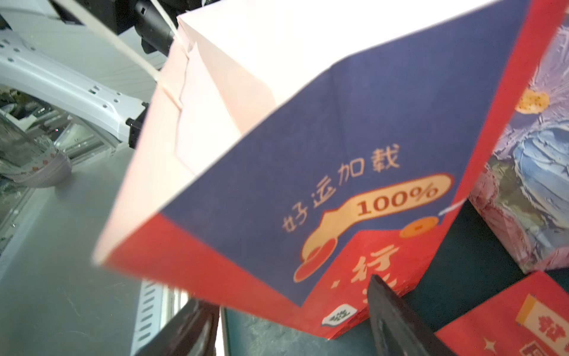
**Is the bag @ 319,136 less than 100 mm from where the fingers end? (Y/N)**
Y

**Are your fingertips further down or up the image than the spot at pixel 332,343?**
up

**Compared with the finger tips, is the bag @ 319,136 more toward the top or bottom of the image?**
top

